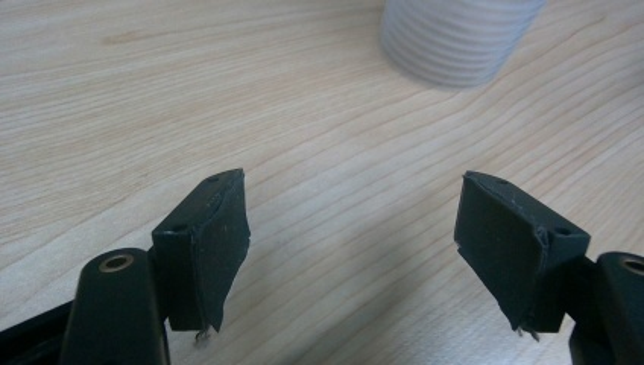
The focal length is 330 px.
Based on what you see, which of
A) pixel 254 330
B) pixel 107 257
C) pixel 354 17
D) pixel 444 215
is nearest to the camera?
pixel 107 257

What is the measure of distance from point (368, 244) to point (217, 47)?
12.5cm

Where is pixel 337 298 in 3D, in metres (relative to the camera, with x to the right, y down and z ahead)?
(0.005, 0.038, 0.108)

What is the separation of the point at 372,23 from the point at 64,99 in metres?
0.163

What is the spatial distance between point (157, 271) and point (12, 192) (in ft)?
0.302

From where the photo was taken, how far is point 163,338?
50 mm

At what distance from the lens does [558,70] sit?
0.630 feet

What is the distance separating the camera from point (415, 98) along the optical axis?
0.165 meters

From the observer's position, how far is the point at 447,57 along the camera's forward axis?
155 mm

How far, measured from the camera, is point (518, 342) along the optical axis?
107 millimetres

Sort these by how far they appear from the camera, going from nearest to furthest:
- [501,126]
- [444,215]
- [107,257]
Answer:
1. [107,257]
2. [444,215]
3. [501,126]

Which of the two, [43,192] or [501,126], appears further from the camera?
[501,126]

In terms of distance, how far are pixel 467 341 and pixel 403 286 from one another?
0.026 metres

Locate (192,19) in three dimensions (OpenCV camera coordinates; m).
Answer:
(-0.071, -0.090, 0.179)

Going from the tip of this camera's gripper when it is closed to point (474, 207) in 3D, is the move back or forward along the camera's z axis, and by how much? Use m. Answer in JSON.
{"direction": "back", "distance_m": 0.025}

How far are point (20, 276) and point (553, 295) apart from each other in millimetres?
146

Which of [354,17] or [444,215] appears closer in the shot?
[444,215]

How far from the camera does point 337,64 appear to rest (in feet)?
0.566

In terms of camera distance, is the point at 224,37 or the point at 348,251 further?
the point at 224,37

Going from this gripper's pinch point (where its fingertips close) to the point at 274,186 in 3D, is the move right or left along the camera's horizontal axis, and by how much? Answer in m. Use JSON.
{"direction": "left", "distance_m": 0.028}

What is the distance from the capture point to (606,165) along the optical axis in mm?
156

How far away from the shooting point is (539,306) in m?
0.069

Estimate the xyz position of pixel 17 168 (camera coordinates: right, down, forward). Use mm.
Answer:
(-112, -6, 121)

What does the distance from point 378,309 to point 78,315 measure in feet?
0.272

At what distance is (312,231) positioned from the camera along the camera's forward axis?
12.0 cm

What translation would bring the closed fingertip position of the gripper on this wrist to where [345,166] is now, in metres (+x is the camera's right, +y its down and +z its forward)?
(0.000, -0.014, 0.024)

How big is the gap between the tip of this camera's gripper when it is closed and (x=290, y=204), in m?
0.025
